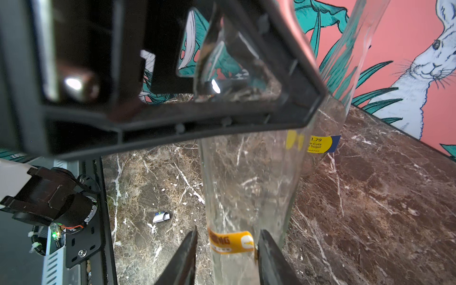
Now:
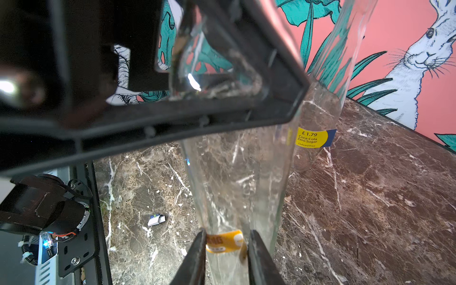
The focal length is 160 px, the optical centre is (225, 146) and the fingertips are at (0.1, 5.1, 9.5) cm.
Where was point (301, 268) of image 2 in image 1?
[302, 272]
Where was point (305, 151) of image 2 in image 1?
[309, 156]
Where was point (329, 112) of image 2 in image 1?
[334, 119]
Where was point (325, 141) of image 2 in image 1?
[329, 147]
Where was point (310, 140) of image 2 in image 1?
[314, 145]
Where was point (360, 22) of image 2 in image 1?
[366, 33]
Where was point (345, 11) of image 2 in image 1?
[353, 21]
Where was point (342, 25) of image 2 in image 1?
[349, 34]
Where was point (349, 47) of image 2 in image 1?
[355, 56]
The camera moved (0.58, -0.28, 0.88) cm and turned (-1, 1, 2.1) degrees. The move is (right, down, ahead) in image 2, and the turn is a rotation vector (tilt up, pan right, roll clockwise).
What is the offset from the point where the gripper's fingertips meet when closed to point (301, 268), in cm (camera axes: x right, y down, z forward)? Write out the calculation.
In image 1: (302, 272)
Lens distortion: small
With the camera's turn undone = (302, 272) rotated by (1, -1, -2.1) degrees = (302, 264)
Parallax in y = 264 − 268 = -4 px, too small to triangulate
Depth ≈ 27.1 cm
Right of the camera ≈ 12.9 cm
Down from the camera ≈ 19.4 cm
Offset = (right, down, depth) − fingertips = (12.9, 19.4, 27.1) − (0.1, 5.1, 9.5) = (12.8, 14.3, 17.6) cm
Between the fingers? no
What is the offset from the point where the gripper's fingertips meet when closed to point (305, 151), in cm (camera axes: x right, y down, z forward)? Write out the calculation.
In image 1: (309, 156)
Lens distortion: small
With the camera's turn undone = (309, 156) rotated by (1, -1, -2.1) degrees = (306, 150)
Parallax in x = 306 − 305 = 1 px, too small to triangulate
Depth ≈ 29.9 cm
Right of the camera = (x − centre x) × depth ÷ focal length = (305 − 225) × 29.9 ÷ 160 = 14.9 cm
Down from the camera = (y − centre y) × depth ÷ focal length = (151 − 146) × 29.9 ÷ 160 = 0.9 cm
Offset = (right, down, depth) − fingertips = (14.9, 0.9, 29.9) − (0.1, 5.1, 9.5) = (14.8, -4.2, 20.4) cm
Between the fingers? no
